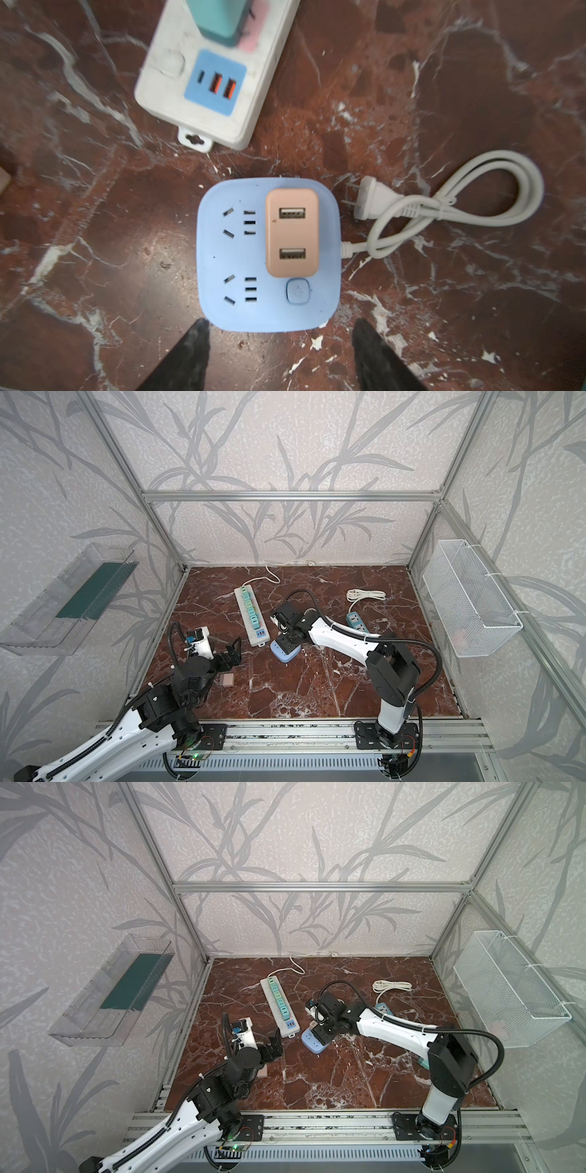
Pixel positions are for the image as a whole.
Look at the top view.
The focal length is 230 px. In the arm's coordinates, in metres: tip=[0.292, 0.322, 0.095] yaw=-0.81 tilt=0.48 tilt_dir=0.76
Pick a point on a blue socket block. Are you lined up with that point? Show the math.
Blue socket block: at (244, 255)
Where the gripper would land: (276, 282)
Error right in the picture ≈ -0.022 m
Error up in the picture ≈ 0.018 m
Picture right, in the arm's axes = (cos(yaw), sin(yaw)) = (cos(-0.81), sin(-0.81)) = (0.689, -0.724)
Picture up, in the arm's axes = (-sin(yaw), cos(yaw)) = (0.724, 0.689)
Move = error right × picture right + error up × picture up = -0.022 × (0.689, -0.724) + 0.018 × (0.724, 0.689) = (-0.002, 0.028) m
Target = tip + move = (0.292, 0.322) + (-0.002, 0.028) = (0.290, 0.350) m
Distance to move = √((-0.002)² + 0.028²) = 0.028 m
Lined up (within 0.02 m)? 0.028 ≥ 0.02, so no
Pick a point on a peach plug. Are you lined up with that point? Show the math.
Peach plug: at (292, 233)
Where the gripper would land: (276, 282)
Error right in the picture ≈ 0.008 m
Error up in the picture ≈ 0.037 m
Picture right, in the arm's axes = (cos(yaw), sin(yaw)) = (cos(-0.81), sin(-0.81)) = (0.689, -0.724)
Picture up, in the arm's axes = (-sin(yaw), cos(yaw)) = (0.724, 0.689)
Move = error right × picture right + error up × picture up = 0.008 × (0.689, -0.724) + 0.037 × (0.724, 0.689) = (0.032, 0.020) m
Target = tip + move = (0.292, 0.322) + (0.032, 0.020) = (0.324, 0.342) m
Distance to move = √(0.032² + 0.020²) = 0.038 m
Lined up (within 0.02 m)? 0.038 ≥ 0.02, so no
